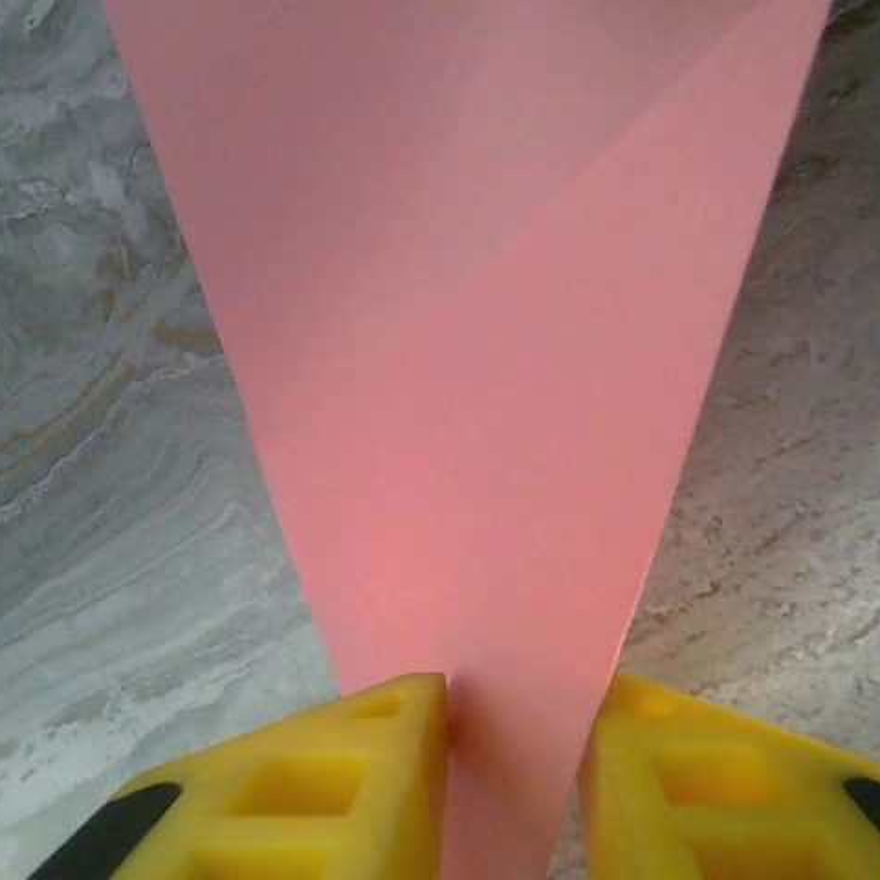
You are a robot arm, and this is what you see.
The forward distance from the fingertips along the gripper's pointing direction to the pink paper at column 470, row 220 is 4.0 centimeters.
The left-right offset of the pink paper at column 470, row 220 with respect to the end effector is 0.6 centimeters to the left.
